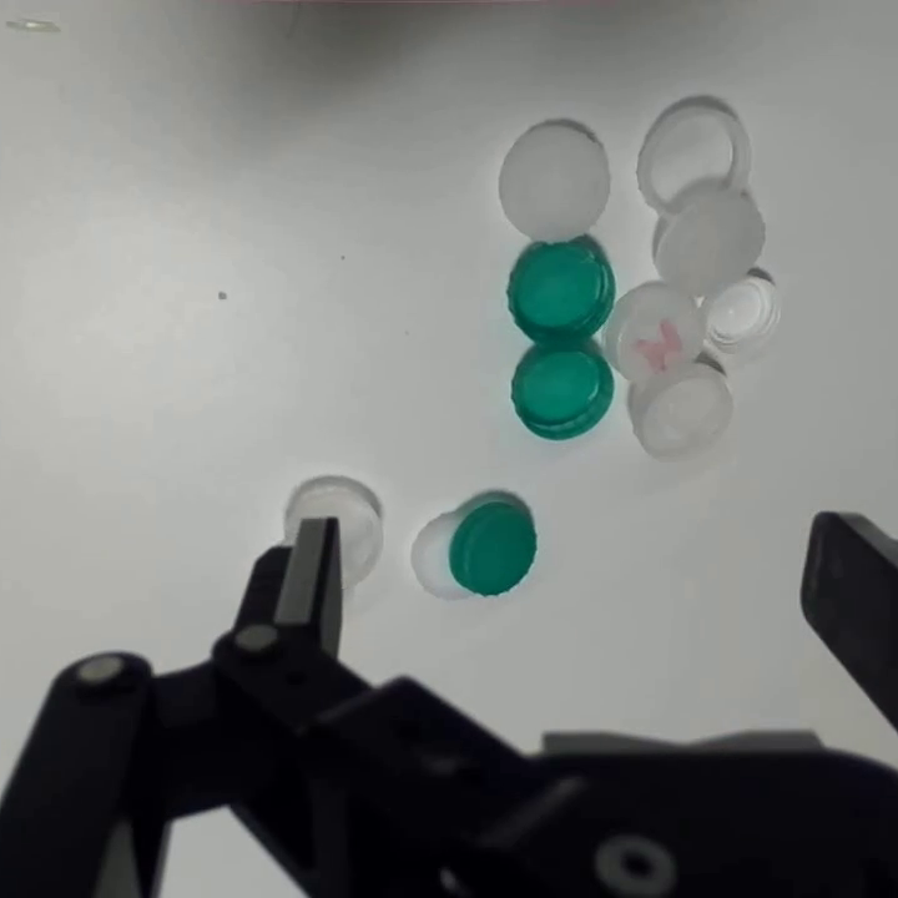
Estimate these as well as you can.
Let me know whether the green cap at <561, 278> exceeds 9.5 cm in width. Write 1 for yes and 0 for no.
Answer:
0
